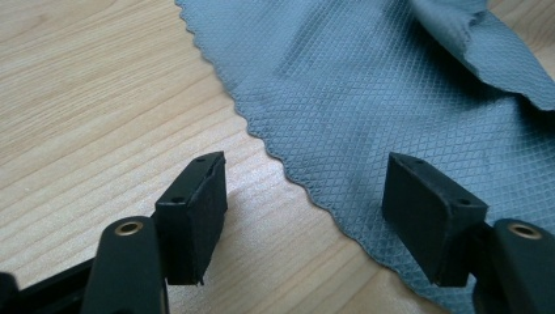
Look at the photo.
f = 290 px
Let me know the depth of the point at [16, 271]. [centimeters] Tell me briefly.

The camera is 9.6 cm from the point at [16, 271].

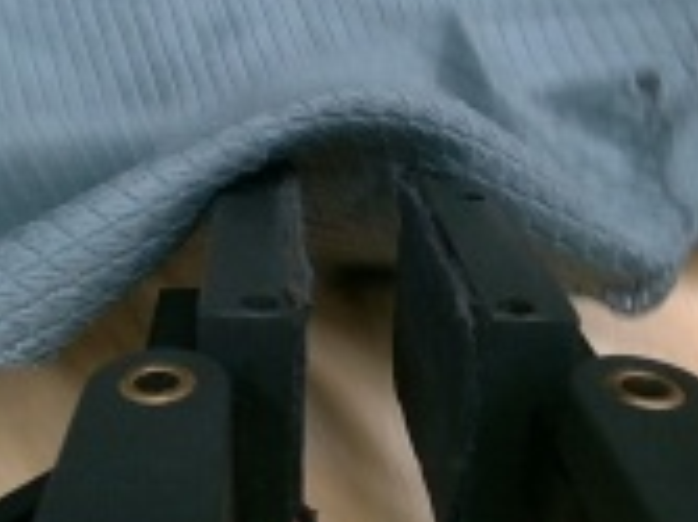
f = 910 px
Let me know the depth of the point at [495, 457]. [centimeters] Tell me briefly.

The camera is 7.7 cm from the point at [495, 457].

